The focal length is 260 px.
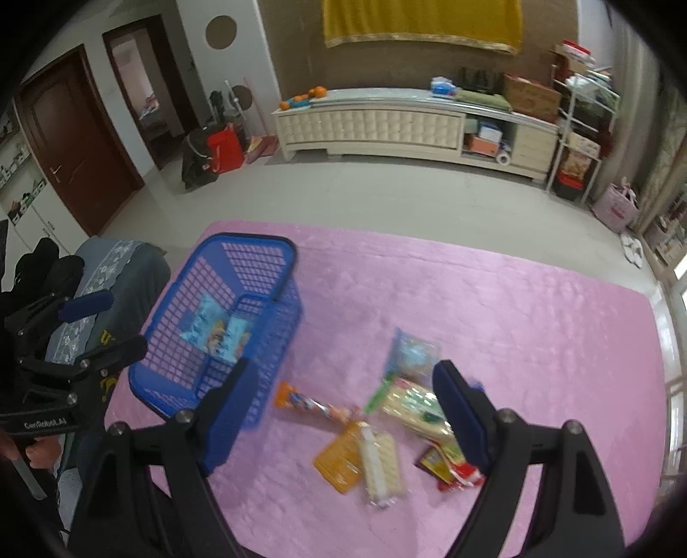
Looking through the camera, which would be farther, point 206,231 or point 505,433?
point 206,231

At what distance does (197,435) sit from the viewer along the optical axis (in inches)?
2.55

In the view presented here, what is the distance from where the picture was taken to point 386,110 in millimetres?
1161

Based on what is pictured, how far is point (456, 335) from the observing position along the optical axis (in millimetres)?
359

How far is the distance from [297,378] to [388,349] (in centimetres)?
13.5

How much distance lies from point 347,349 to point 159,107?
407.9cm

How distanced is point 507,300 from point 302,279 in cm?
35.2

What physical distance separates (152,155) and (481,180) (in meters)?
3.119

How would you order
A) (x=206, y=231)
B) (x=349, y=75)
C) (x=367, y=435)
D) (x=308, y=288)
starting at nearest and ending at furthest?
(x=367, y=435) → (x=308, y=288) → (x=206, y=231) → (x=349, y=75)

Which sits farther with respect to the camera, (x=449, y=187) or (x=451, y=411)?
(x=449, y=187)

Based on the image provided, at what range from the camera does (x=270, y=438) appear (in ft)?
1.001

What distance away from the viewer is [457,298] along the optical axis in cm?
39.1

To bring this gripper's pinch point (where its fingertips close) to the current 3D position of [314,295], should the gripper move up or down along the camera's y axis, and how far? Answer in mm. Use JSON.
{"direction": "up", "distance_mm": 29}

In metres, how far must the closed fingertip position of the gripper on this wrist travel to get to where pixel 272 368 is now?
0.236

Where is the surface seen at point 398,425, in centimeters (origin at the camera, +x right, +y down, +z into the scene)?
(6.7, 17.1, 30.0)

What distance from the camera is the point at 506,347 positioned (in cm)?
33.3

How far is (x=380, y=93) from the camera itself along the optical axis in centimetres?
117.0

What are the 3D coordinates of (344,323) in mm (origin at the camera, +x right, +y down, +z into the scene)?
(-3, 49, 395)

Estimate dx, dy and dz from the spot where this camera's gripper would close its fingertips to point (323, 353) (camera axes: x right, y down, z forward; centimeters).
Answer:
(-3.4, 5.4, 24.1)

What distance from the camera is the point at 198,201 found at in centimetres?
152.1

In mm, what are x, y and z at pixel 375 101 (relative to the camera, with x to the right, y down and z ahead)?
(155, -1009, 1131)

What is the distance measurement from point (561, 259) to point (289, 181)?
1511 mm

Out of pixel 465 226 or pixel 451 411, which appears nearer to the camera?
pixel 451 411

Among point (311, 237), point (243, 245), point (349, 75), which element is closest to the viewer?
point (243, 245)

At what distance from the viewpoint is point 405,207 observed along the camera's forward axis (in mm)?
1178

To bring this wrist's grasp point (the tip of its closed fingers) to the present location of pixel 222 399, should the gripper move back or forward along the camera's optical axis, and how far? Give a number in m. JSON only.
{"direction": "back", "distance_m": 0.049}

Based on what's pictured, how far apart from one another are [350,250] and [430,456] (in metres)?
0.361
